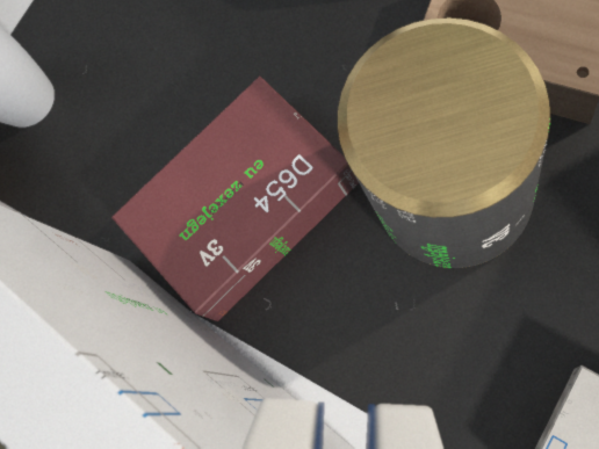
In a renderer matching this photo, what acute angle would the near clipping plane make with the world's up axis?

72 deg.

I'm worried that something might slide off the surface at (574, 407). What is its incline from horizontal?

0 deg.

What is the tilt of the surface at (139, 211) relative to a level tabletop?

0 deg.

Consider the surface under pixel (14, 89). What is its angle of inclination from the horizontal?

85 deg.

